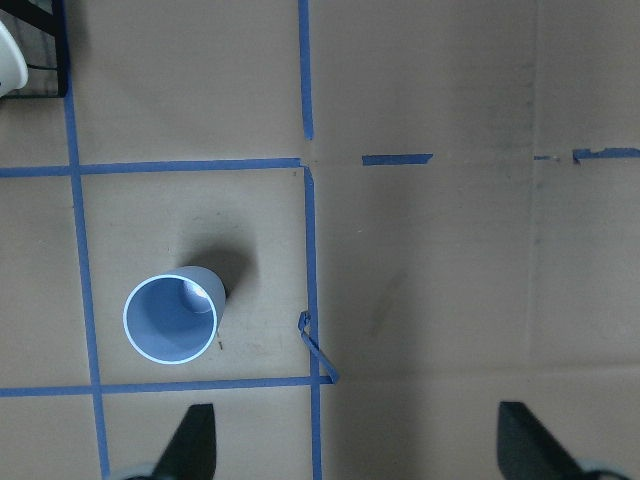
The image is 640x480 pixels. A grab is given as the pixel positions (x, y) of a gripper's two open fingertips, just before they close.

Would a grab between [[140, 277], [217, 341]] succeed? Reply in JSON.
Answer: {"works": true}

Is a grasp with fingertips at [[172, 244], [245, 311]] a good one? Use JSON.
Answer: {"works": false, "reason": "slips"}

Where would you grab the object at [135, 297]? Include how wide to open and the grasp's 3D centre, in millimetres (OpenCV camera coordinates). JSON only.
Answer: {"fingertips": [[141, 277], [215, 342]], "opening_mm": 90, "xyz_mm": [-132, 65, 421]}

